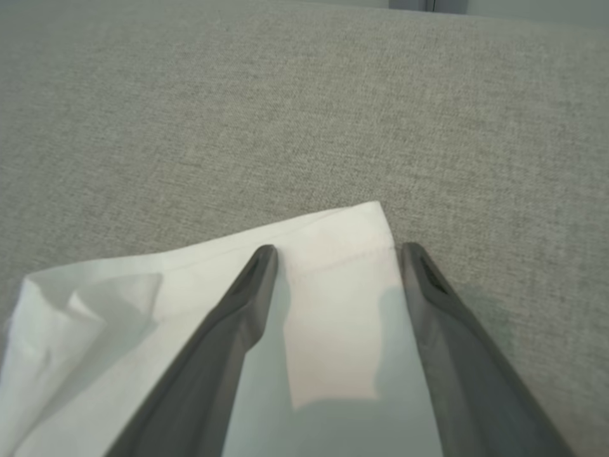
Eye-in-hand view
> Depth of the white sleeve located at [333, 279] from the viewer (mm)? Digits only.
102
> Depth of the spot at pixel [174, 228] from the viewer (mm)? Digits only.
117
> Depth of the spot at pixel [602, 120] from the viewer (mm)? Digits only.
99
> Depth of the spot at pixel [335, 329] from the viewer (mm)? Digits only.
96
